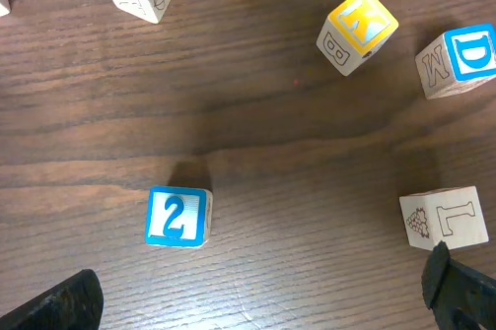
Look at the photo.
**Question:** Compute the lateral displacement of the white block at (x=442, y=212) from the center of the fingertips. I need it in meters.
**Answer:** right by 0.098 m

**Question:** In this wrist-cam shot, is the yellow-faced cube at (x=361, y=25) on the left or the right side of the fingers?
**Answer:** right

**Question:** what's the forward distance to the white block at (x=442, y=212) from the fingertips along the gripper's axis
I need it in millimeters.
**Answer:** about 75 mm

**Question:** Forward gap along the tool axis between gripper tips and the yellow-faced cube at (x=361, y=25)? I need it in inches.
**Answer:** about 5.0 in

